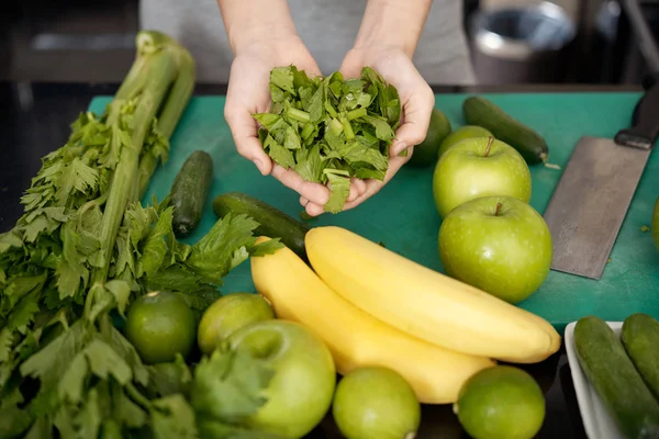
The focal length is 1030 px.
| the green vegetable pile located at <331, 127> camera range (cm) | 76.9 |
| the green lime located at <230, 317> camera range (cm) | 67.2 |
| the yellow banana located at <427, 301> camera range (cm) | 66.3 |
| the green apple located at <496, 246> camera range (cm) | 70.4 |
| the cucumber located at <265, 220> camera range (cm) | 78.9 |
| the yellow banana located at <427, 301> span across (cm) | 4.3 |
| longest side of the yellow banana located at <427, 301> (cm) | 17.5 |
